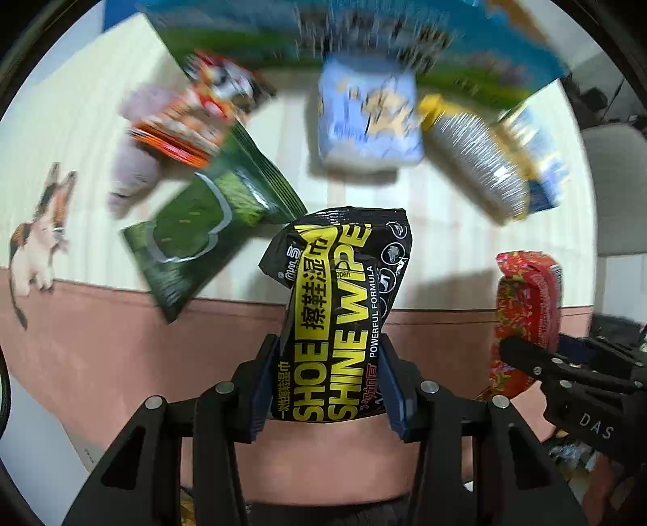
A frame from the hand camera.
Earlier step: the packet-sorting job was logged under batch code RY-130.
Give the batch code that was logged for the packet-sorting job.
Batch code RY-130.
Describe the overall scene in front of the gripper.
Several small, colourful packets are spread over a surface that is pale and striped at the back and pinkish-brown at the front. A black packet with yellow lettering lies in the middle near dark gripper jaws, and another dark gripper reaches in from the right.
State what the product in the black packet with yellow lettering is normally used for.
It is used for wiping and shining shoes.
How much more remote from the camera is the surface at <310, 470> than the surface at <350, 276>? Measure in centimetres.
~6.5 cm
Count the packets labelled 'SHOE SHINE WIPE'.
There is one packet with that label.
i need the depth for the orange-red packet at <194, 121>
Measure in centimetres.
~13.4 cm
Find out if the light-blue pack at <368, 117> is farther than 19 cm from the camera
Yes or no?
No
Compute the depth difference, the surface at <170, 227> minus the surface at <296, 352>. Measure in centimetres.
~5.2 cm
